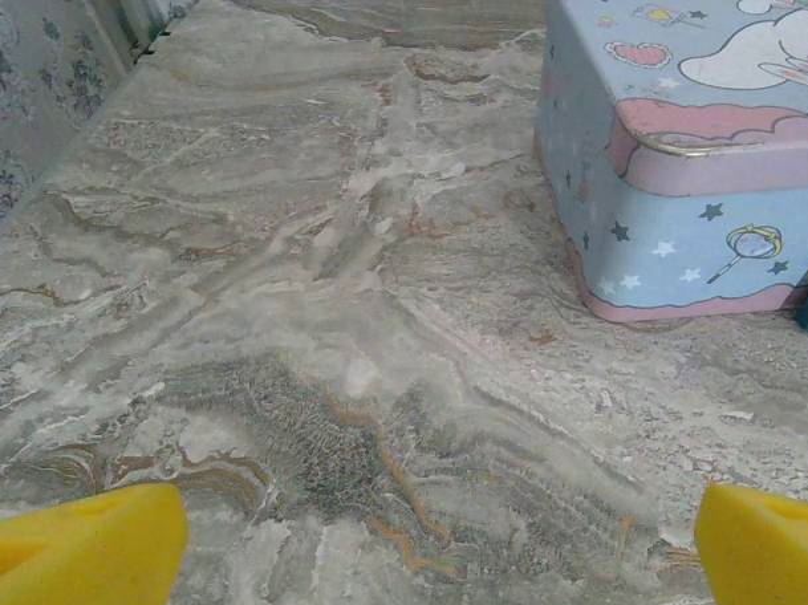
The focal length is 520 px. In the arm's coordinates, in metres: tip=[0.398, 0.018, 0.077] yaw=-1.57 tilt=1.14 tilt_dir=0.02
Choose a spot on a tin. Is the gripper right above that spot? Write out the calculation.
Tin: at (690, 159)
Spot straight below the gripper: (447, 592)
Offset right in the image ≈ 0.066 m
Offset up in the image ≈ 0.086 m
Image right, in the arm's axes = (cos(yaw), sin(yaw)) = (cos(-1.57), sin(-1.57)) = (0.001, -1.000)
Image up, in the arm's axes = (-sin(yaw), cos(yaw)) = (1.000, 0.001)
Move = offset right × image right + offset up × image up = 0.066 × (0.001, -1.000) + 0.086 × (1.000, 0.001) = (0.086, -0.066) m
Target = tip + move = (0.398, 0.018) + (0.086, -0.066) = (0.484, -0.048) m
Length of the move = √(0.086² + (-0.066)²) = 0.108 m
Lined up (within 0.02 m)? 0.108 ≥ 0.02, so no
